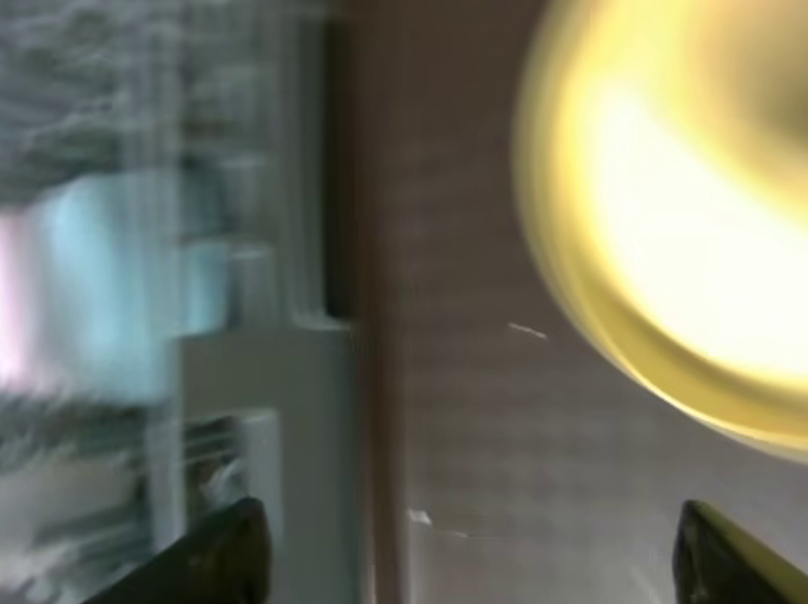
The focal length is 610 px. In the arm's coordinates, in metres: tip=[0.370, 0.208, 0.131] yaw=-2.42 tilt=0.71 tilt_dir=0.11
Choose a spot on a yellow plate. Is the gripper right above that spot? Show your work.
Yellow plate: pixel (795, 286)
Going straight down, the gripper lands at: (699, 418)
Gap right in the image ≈ 0.029 m
Gap up in the image ≈ 0.045 m
Image right, in the arm's axes = (cos(yaw), sin(yaw)) = (cos(-2.42), sin(-2.42)) = (-0.751, -0.661)
Image up, in the arm's axes = (-sin(yaw), cos(yaw)) = (0.661, -0.751)
Move = gap right * image right + gap up * image up = 0.029 * (-0.751, -0.661) + 0.045 * (0.661, -0.751) = (0.008, -0.053) m
New position = tip + move = (0.370, 0.208) + (0.008, -0.053) = (0.378, 0.155) m
Length of the move = sqrt(0.008^2 + (-0.053)^2) = 0.054 m
Lined up (within 0.02 m)? 0.054 >= 0.02, so no
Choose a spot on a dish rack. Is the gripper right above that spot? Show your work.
Dish rack: pixel (211, 56)
Going straight down, the gripper lands at: (699, 418)
Gap right in the image ≈ -0.176 m
Gap up in the image ≈ 0.139 m
Image right, in the arm's axes = (cos(yaw), sin(yaw)) = (cos(-2.42), sin(-2.42)) = (-0.751, -0.661)
Image up, in the arm's axes = (-sin(yaw), cos(yaw)) = (0.661, -0.751)
Move = gap right * image right + gap up * image up = -0.176 * (-0.751, -0.661) + 0.139 * (0.661, -0.751) = (0.224, 0.012) m
New position = tip + move = (0.370, 0.208) + (0.224, 0.012) = (0.594, 0.220) m
Length of the move = sqrt(0.224^2 + 0.012^2) = 0.224 m
Lined up (within 0.02 m)? 0.224 >= 0.02, so no
